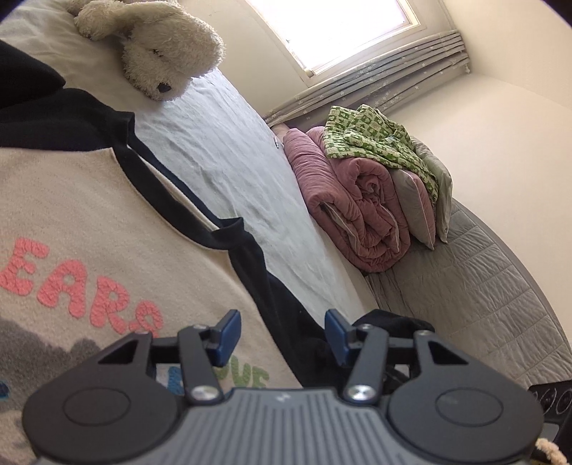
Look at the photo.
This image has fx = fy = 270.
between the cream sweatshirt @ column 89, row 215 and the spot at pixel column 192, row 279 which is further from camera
Farther: the spot at pixel column 192, row 279
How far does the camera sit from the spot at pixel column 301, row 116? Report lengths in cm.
Close to 200.5 cm.
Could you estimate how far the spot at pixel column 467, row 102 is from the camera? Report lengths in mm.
Estimated at 1608 mm.
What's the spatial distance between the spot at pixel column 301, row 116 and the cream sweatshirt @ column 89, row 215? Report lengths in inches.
Just about 86.8 in.
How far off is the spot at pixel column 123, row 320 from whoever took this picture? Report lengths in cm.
Around 10.3 cm.
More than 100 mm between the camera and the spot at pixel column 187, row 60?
yes
